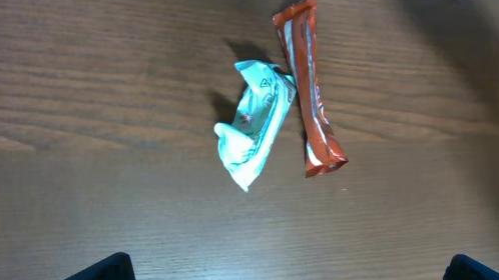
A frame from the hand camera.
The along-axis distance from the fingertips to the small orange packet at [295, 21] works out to 0.272 m.
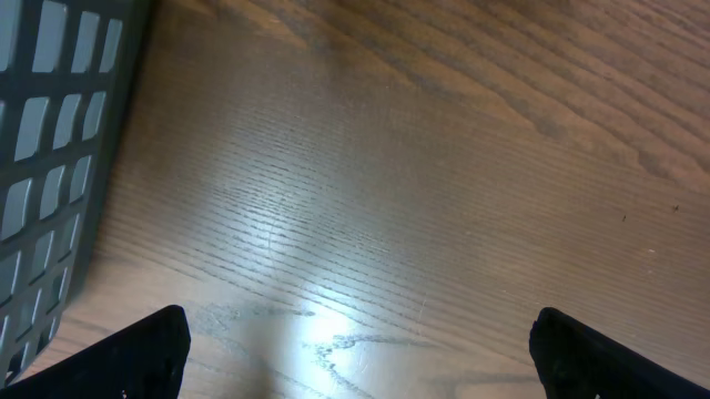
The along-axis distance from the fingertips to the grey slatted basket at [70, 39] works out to 0.086 m.
